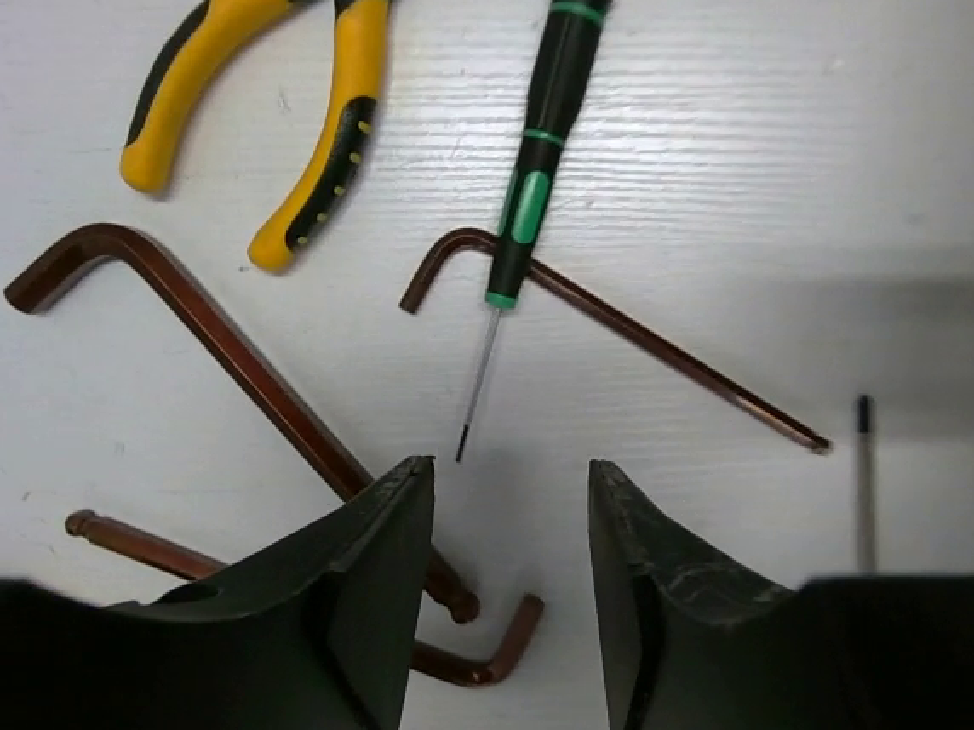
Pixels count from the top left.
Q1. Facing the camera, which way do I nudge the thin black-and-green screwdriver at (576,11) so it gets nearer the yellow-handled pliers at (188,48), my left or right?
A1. right

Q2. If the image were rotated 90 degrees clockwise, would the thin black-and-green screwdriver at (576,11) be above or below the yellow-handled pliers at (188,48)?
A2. below

